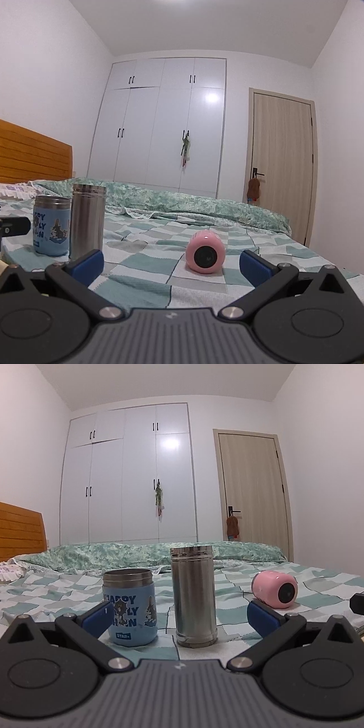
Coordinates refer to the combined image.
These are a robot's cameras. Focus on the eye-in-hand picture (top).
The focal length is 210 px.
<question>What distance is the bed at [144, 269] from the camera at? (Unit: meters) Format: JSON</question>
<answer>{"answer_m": 0.362}</answer>
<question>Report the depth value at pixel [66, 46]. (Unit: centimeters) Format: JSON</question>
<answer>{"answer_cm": 175.8}</answer>
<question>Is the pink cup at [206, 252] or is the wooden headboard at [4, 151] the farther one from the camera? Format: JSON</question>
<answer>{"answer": "wooden headboard"}</answer>
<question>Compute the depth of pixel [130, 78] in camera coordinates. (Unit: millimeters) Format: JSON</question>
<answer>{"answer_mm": 2721}</answer>
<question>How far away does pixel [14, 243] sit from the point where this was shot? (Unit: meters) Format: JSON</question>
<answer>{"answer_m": 0.316}</answer>
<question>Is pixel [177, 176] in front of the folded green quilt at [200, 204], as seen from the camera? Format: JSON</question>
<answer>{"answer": false}</answer>
